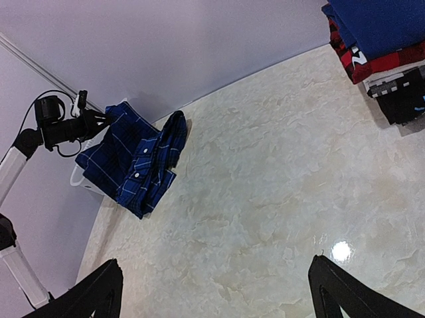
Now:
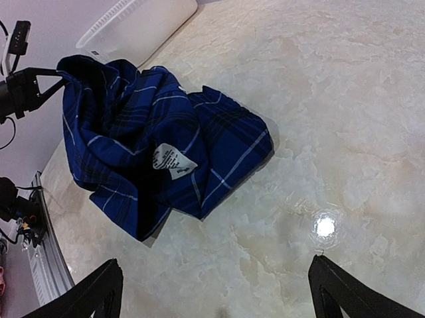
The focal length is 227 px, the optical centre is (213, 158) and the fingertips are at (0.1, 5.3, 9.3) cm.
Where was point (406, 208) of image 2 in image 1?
[297, 226]
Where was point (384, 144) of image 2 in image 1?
[277, 194]
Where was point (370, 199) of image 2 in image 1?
[275, 230]
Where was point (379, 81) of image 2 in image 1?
[269, 152]
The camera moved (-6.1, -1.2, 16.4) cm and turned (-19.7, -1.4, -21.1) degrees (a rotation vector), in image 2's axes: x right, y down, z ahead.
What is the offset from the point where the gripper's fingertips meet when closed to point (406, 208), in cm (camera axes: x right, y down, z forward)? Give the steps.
Same point in image 1: (297, 226)
Lens distortion: too large to triangulate
Depth ≈ 13.7 cm
Right of the camera ≈ 15.9 cm
Down from the camera ≈ 4.2 cm
Offset = (right, down, depth) − fingertips = (15.9, 4.2, 13.7) − (0.1, 5.3, 9.3) = (15.8, -1.1, 4.4) cm
Between the fingers? no
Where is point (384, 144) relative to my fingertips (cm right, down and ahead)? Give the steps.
Same point in image 1: (277, 194)
Lens distortion: too large to triangulate
Depth ≈ 17.1 cm
Right of the camera ≈ 16.0 cm
Down from the camera ≈ -1.3 cm
Offset = (right, down, depth) − fingertips = (16.0, -1.3, 17.1) − (0.1, 5.3, 9.3) = (15.9, -6.6, 7.8) cm
Between the fingers? no
